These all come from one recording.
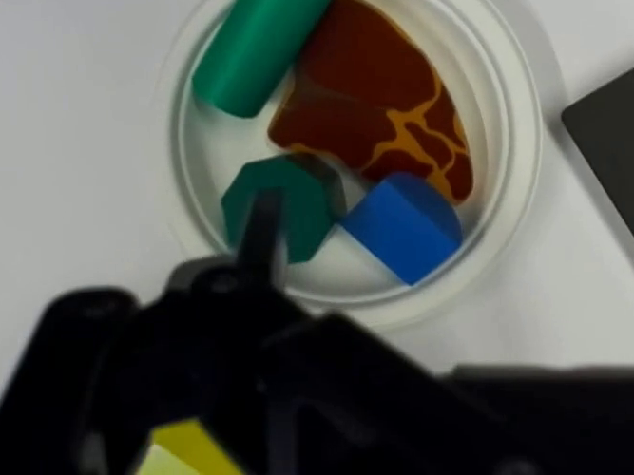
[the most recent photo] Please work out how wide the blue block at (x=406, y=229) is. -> 3.7 cm.
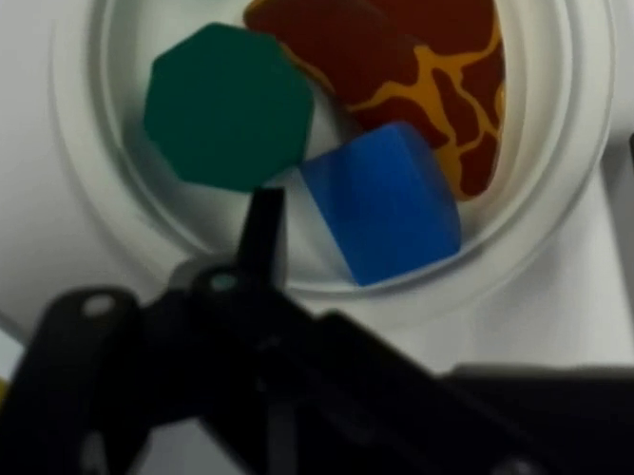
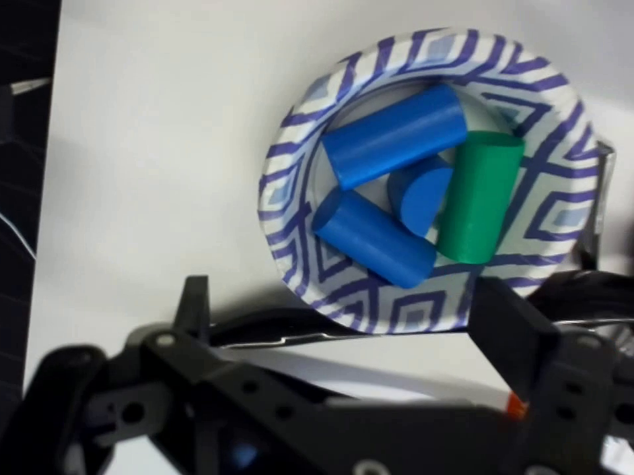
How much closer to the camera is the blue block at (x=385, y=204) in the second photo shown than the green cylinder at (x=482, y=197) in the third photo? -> 6.5 cm.
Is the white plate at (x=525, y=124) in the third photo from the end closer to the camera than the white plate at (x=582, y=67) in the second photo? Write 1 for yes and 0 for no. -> 0
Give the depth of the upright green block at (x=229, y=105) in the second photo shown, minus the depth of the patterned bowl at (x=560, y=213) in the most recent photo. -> -6.5 cm.
